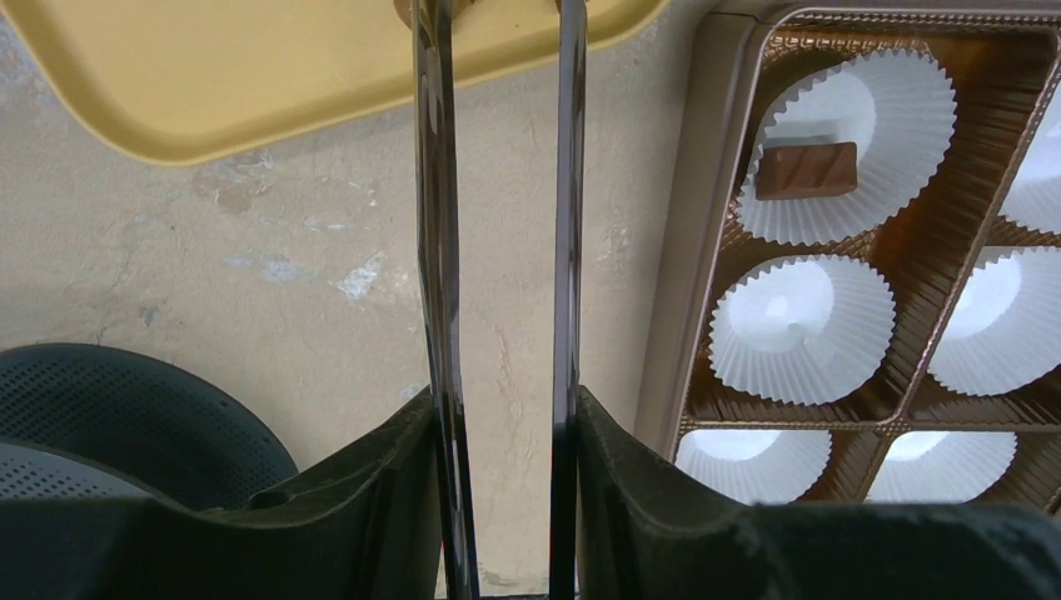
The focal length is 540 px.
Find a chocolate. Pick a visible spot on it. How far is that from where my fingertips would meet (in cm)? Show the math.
Where the fingertips would meet: pixel (510, 392), depth: about 14.8 cm
Chocolate: pixel (805, 171), depth: about 20.6 cm
Forward = object depth - fingertip depth = 20.6 - 14.8 = 5.8 cm
Right of the fingertips: about 11.0 cm
Down from the fingertips: about -7.5 cm
Total distance = sqrt(forward^2 + right^2 + down^2) = sqrt(5.8^2 + 11.0^2 + (-7.5)^2) = 14.5 cm
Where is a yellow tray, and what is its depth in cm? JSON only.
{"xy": [193, 80], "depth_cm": 19.3}
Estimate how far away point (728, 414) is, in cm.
23.3
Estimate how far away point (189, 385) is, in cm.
27.8
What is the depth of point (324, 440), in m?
0.30
